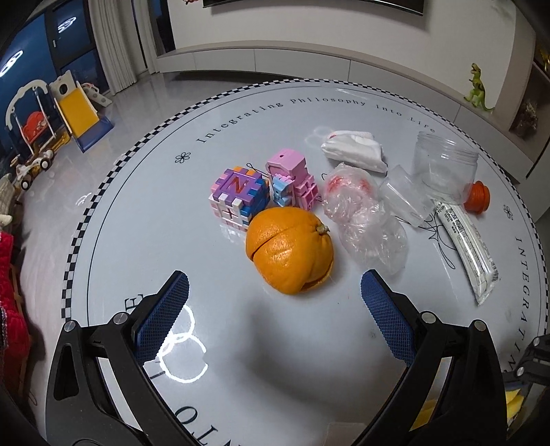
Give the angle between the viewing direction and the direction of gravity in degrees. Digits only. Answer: 34
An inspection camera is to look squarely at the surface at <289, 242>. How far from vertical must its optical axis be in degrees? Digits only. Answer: 16
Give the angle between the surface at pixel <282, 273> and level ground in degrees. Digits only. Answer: 45
